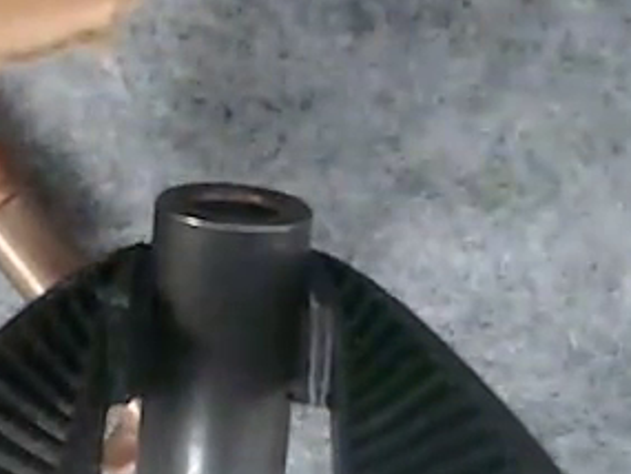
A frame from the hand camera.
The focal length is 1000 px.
What is the depth value of the dark sleeve at (220, 410)? Tell me briefly. -> The range from the camera to the dark sleeve at (220, 410) is 4.7 inches.
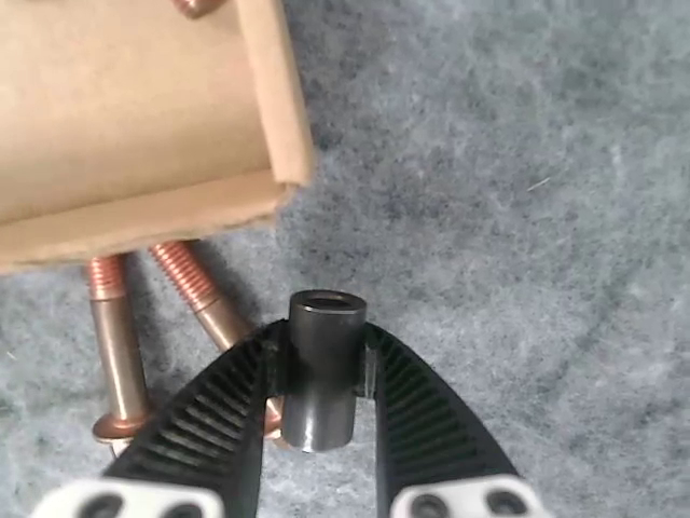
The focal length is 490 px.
What is the depth value of the sleeve at (325, 400)? Tell me briefly. -> The range from the camera to the sleeve at (325, 400) is 4.5 inches.
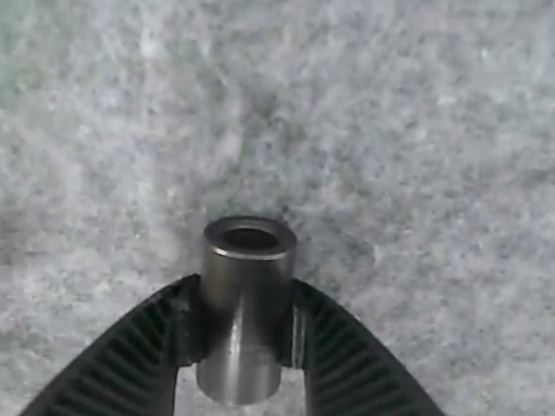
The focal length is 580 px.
What is the depth value of the dark metal sleeve at (247, 303)? Tell me briefly. -> The range from the camera to the dark metal sleeve at (247, 303) is 4.3 inches.
